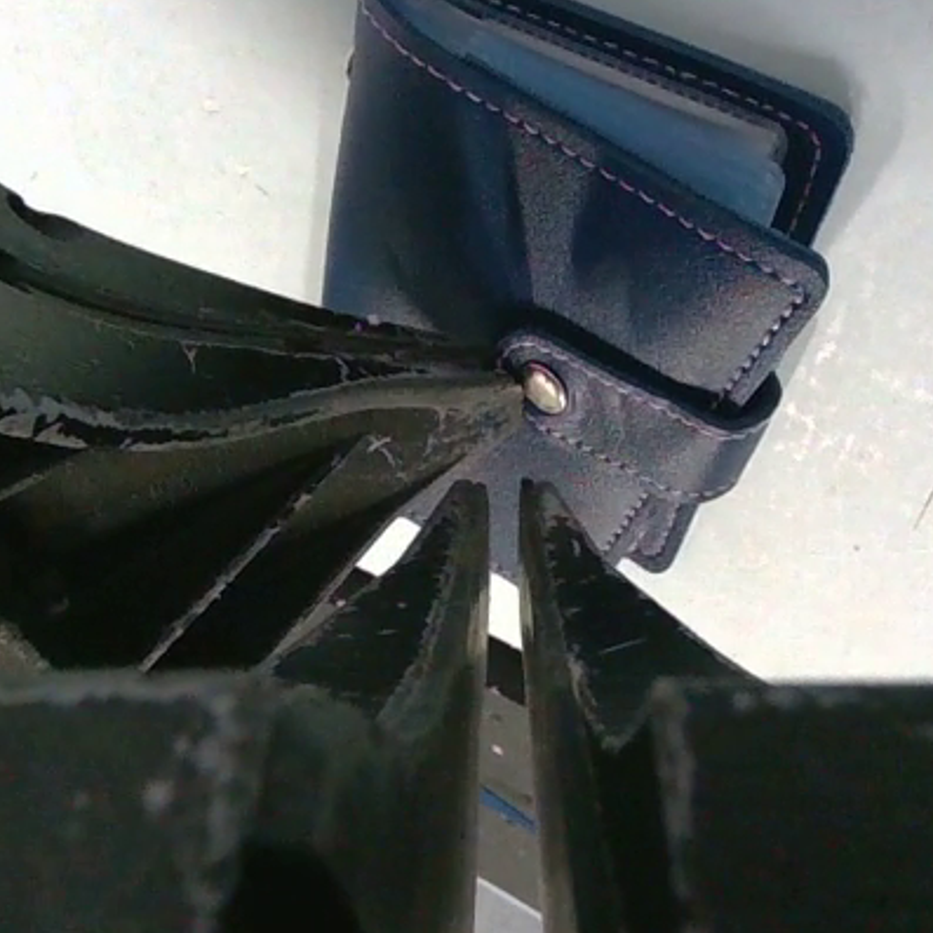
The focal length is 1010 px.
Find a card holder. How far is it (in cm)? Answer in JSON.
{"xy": [584, 189], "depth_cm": 14.0}
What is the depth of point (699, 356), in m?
0.15
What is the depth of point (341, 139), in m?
0.16
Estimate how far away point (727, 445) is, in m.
0.15
